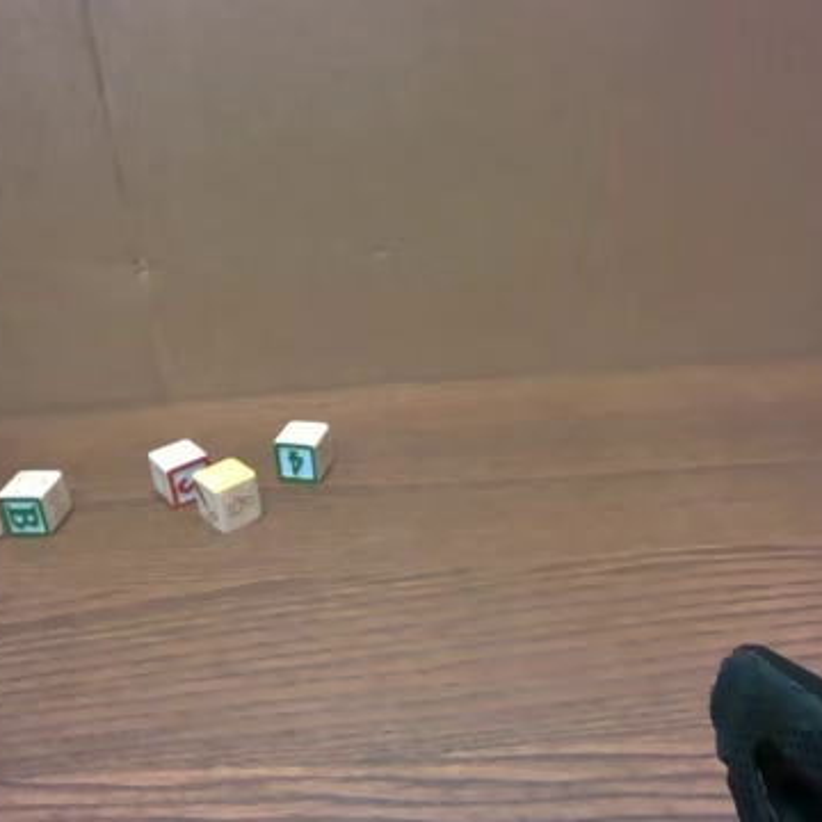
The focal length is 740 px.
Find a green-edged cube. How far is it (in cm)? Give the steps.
Pixel: (304, 441)
Edges: (303, 423), (303, 482)
Size in pixels = 482 - 423 = 59 px
Actual size ~ 4.0 cm
Depth = focal length * actual size / size in pixels = 740 * 4.0 / 59 = 50.2 cm
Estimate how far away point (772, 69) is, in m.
0.530
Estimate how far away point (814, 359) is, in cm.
61.7
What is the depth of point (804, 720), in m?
0.077
